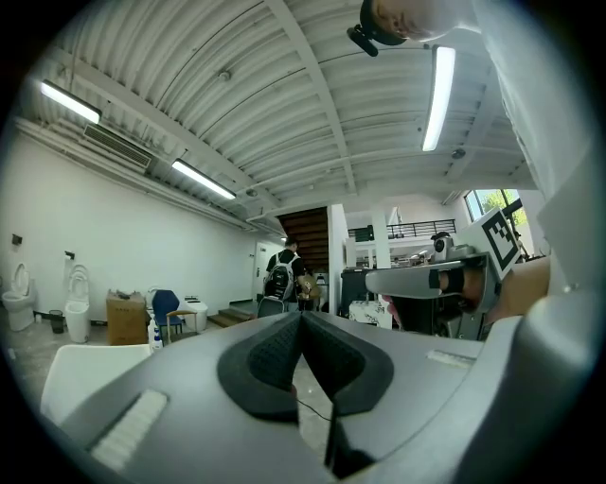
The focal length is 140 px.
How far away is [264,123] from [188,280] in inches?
127.11

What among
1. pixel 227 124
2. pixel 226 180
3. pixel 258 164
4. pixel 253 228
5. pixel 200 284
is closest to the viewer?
pixel 227 124

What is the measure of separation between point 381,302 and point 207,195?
3916mm

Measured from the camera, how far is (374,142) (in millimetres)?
1549

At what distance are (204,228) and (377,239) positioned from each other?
366.6 centimetres

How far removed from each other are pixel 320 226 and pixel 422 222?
5.89 meters

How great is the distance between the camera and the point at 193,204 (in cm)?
240.9

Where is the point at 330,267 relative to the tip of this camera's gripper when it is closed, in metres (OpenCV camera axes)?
(0.521, 0.456, 2.496)

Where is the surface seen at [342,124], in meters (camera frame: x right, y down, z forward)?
(0.465, -1.369, 1.365)

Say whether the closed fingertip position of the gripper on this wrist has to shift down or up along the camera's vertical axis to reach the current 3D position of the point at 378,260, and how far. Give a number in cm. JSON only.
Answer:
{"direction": "down", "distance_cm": 25.7}

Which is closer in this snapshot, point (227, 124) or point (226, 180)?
point (227, 124)

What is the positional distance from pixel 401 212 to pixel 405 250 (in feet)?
6.66

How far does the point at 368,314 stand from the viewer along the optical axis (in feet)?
5.13

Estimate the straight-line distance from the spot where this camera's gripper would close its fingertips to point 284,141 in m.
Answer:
2.06

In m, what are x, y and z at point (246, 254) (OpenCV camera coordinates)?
(-1.723, 0.432, 4.222)

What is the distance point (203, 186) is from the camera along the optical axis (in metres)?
2.48

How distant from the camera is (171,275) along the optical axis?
2222 mm

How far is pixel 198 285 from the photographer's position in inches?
107.57

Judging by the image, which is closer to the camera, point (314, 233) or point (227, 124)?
point (227, 124)

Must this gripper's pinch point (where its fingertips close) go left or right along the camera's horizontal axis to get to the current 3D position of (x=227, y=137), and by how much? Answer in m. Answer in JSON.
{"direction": "left", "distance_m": 0.981}

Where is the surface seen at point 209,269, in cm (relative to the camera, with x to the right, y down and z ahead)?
(-223.8, 70.4, 305.9)

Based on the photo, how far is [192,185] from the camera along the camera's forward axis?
2396 mm

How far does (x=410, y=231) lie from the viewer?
6344mm

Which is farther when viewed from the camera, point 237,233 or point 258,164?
point 237,233

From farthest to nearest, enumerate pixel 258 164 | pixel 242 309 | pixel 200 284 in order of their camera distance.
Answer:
pixel 242 309
pixel 200 284
pixel 258 164

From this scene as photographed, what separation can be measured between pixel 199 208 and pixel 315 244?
9.840 feet

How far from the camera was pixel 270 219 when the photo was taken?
3.68 meters
